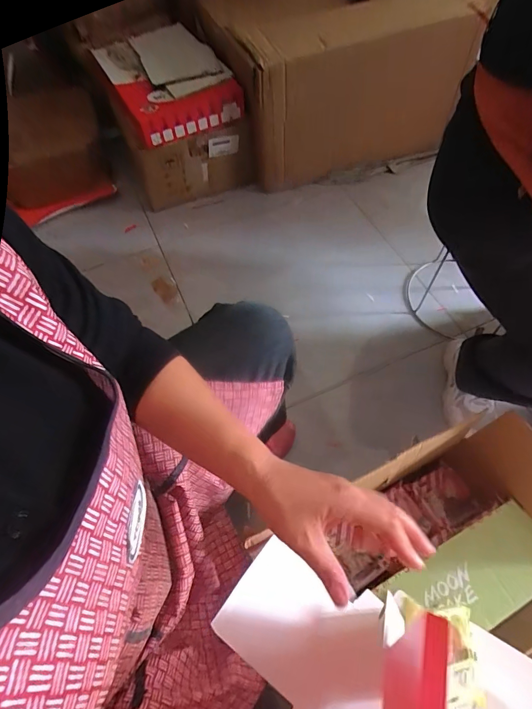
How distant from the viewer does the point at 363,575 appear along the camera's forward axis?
1.897 ft

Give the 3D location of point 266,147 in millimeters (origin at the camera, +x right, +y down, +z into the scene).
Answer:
(2, -630, 1183)

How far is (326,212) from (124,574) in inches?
47.56

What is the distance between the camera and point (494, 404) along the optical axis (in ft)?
2.501

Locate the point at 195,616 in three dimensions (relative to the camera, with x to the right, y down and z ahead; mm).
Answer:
(-93, 345, 512)

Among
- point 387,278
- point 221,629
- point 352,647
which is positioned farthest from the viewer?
point 387,278

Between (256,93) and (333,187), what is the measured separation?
0.415 meters

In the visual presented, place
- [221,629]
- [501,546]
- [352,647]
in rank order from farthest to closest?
[501,546] → [352,647] → [221,629]

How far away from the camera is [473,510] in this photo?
25.81 inches

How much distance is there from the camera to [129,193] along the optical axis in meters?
1.245

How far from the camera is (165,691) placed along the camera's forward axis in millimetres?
379

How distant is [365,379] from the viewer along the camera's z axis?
2.977ft

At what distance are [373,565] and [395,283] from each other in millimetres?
736

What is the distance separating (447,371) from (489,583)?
18.67 inches

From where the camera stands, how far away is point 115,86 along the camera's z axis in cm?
108.3

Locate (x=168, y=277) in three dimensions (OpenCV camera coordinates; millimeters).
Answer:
(-271, -216, 1087)

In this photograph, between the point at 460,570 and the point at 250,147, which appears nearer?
the point at 460,570

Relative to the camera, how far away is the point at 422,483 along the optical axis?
688 millimetres

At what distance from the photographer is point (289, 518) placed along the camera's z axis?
30.4 centimetres

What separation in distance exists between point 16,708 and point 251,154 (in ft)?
4.329

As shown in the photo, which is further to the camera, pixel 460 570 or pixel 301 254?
pixel 301 254

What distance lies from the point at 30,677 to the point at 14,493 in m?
0.078

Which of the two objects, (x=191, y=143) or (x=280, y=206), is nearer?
(x=191, y=143)
